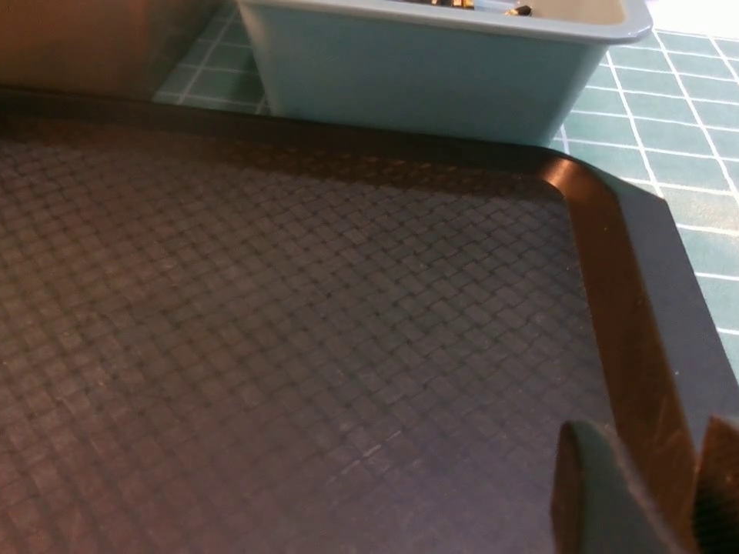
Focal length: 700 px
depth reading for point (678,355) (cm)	26.1
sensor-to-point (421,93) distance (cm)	38.5
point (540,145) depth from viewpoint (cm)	40.4
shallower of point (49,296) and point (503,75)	point (49,296)
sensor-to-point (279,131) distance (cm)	40.8
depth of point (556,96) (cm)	38.1
